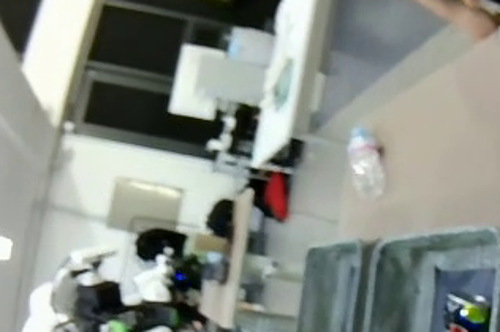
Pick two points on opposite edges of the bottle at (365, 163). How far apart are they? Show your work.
Actual size ~ 13.5 cm
Endpoints: (359, 128), (372, 198)
Apparent size = sqrt((372 - 359)**2 + (198 - 128)**2) = 71 px
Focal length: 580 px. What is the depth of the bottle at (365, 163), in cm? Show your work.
Depth = focal length * actual size / apparent size = 580 * 13.5 / 71 = 110.3 cm
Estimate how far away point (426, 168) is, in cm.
85.9
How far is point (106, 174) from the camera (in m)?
5.540
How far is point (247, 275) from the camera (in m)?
2.703
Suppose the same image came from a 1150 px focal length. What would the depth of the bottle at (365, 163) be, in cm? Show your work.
Depth = focal length * actual size / apparent size = 1150 * 13.5 / 71 = 218.7 cm
